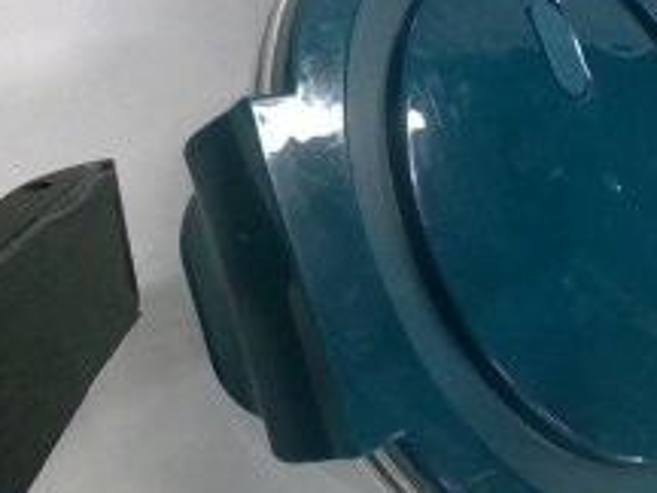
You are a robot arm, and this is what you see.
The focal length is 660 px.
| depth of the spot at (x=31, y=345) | 73 millimetres. |
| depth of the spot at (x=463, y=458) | 97 millimetres. |
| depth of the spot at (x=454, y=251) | 105 millimetres. |
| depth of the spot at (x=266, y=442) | 152 millimetres. |
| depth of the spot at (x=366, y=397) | 91 millimetres. |
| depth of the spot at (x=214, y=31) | 172 millimetres. |
